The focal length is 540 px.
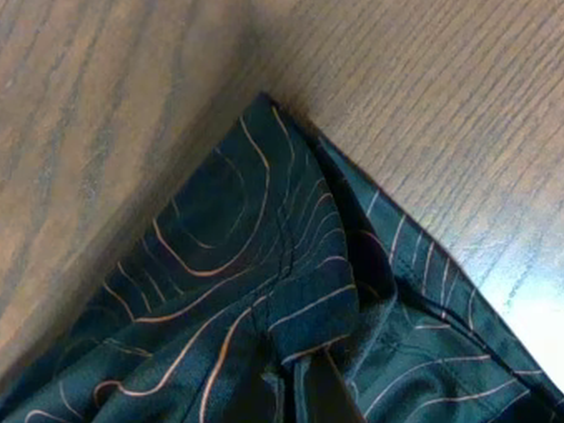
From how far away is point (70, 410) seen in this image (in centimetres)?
26.4

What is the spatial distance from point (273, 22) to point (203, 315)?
0.429ft

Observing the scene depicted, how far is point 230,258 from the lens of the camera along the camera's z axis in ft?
0.783

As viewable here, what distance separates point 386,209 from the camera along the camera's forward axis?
0.755ft

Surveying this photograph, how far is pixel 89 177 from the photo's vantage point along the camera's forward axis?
24.8cm

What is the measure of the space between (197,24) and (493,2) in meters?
0.122

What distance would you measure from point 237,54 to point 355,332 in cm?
13.0

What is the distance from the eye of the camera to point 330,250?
0.228 meters

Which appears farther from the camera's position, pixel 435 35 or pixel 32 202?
pixel 32 202

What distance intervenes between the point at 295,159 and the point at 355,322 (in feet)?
0.245

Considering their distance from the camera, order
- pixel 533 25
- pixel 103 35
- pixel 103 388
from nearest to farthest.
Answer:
pixel 533 25 → pixel 103 35 → pixel 103 388

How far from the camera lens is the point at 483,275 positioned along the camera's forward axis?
0.760 feet

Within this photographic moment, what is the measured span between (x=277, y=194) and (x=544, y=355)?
13.5 cm

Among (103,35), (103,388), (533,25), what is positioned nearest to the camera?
(533,25)

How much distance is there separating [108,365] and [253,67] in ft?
0.500

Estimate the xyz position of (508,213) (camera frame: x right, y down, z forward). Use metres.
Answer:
(0.095, 0.001, 0.225)

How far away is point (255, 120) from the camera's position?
0.230m

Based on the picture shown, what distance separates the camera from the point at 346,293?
232mm

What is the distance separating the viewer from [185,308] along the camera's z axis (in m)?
0.245

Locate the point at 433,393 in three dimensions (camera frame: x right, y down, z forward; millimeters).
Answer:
(67, 80, 241)

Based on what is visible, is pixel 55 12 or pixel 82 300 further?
pixel 82 300

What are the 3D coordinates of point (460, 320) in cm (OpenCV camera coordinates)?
(7.7, 4.7, 23.4)

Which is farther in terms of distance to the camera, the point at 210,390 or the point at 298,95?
the point at 210,390
